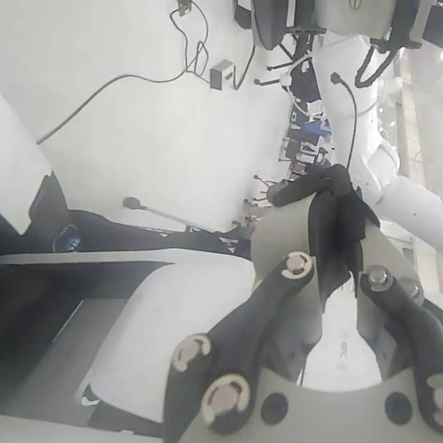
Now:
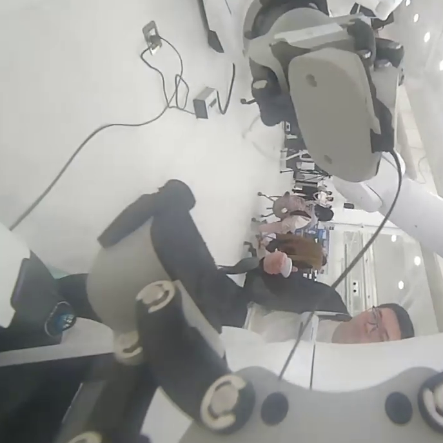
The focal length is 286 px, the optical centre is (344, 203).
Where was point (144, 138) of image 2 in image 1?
[159, 96]
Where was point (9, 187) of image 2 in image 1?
[27, 113]
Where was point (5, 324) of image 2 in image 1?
[21, 231]
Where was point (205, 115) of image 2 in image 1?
[219, 87]
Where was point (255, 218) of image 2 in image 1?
[248, 200]
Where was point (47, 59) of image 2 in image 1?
out of view
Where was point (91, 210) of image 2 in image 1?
[98, 154]
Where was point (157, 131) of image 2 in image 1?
[172, 92]
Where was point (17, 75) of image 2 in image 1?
[54, 7]
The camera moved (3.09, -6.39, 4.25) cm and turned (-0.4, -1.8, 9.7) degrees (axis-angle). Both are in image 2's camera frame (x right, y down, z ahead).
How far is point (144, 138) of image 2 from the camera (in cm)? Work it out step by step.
Same point in image 1: (159, 96)
Lens distortion: small
With the camera's turn undone = (159, 96) rotated by (0.4, 1.8, -9.7) degrees = (156, 127)
Disparity in x = 156 − 144 = 12 px
Pixels from centre = 156 − 344 = -188 px
Depth = (focal length × move right − pixels from centre × move ahead) / disparity = (286 × 3.09 − (-188) × 4.25) / 12 = (883.74 − (-799)) / 12 = 1682.74 / 12 = 140.2 cm
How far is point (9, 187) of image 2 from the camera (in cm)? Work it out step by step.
Same point in image 1: (27, 113)
Lens distortion: small
With the camera's turn undone = (27, 113) rotated by (0.4, 1.8, -9.7) degrees = (36, 166)
Disparity in x = 36 − 9 = 27 px
Pixels from centre = 36 − 344 = -308 px
Depth = (focal length × move right − pixels from centre × move ahead) / disparity = (286 × 3.09 − (-308) × 4.25) / 27 = (883.74 − (-1309)) / 27 = 2192.74 / 27 = 81.2 cm
